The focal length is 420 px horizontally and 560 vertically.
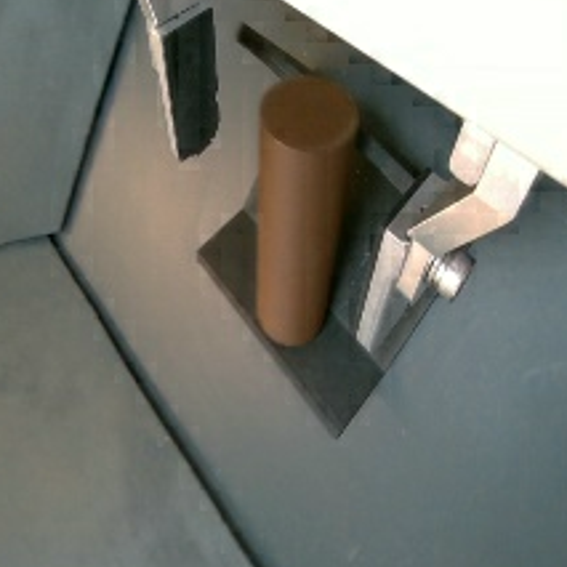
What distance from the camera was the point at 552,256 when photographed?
0.205 metres

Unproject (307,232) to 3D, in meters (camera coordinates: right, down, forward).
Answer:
(0.010, -0.016, 0.182)

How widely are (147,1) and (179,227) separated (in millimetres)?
186

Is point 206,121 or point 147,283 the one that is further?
point 147,283

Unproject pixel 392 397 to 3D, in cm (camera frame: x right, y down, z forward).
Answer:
(6.3, 5.0, 24.6)

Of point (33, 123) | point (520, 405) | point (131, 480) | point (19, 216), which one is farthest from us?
point (19, 216)

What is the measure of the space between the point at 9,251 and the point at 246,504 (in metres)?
0.284

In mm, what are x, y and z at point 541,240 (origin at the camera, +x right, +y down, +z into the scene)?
(123, -15, 206)

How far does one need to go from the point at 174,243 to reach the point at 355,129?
0.189 meters

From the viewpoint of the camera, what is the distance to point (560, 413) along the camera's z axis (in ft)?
0.682

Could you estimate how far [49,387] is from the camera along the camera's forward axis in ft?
1.084

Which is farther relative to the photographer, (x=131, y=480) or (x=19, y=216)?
(x=19, y=216)

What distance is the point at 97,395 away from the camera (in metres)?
0.330

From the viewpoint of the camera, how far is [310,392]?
0.230m

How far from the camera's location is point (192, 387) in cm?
31.8

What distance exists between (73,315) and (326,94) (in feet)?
0.929

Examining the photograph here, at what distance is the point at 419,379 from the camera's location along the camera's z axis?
238 mm

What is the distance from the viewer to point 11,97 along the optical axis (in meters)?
0.322

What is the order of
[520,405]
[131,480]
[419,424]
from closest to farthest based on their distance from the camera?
[520,405] < [419,424] < [131,480]

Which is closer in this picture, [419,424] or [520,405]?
[520,405]

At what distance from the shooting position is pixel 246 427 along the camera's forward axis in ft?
0.974

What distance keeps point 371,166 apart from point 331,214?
0.215ft

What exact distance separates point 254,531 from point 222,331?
11.3cm
